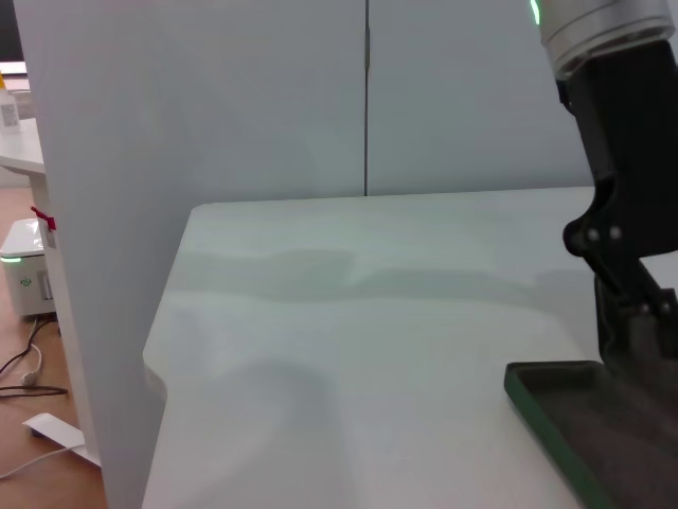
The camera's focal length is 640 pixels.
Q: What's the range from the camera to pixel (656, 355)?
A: 36 cm
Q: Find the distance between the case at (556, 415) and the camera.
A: 38 cm
